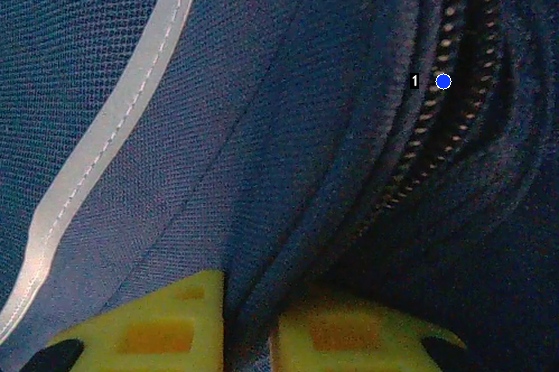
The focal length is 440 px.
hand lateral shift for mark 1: 0.03 meters right.
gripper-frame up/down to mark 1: 0.05 meters up.
